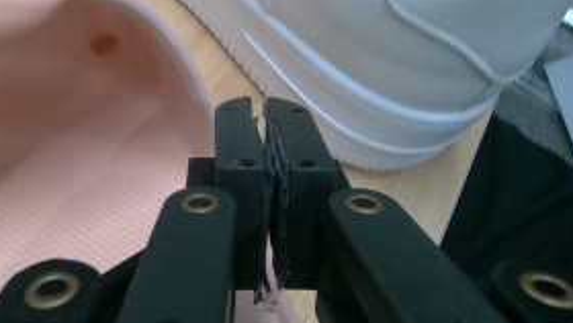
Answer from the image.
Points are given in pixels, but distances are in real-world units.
The direct distance between point (78, 80) and point (56, 279) works out to 11.0 cm.
Point (416, 176) lies at roughly 19.1 cm from the camera.
Point (172, 25) sits deeper in the scene than point (78, 80), by 4.0 cm.
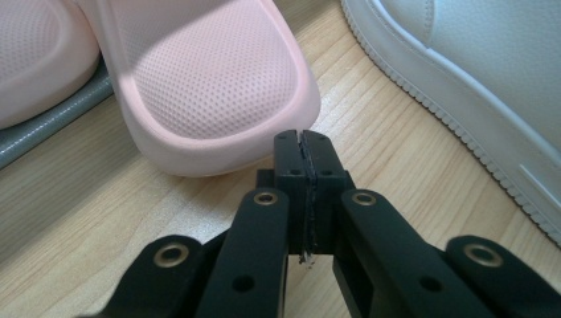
The direct distance between the pink slipper @ (211, 85) and point (406, 305) works out to 10.0 cm.
Point (532, 21) lies at roughly 11.8 cm from the camera.
Point (308, 227) sits deeper in the scene than point (406, 305), by 3.6 cm.
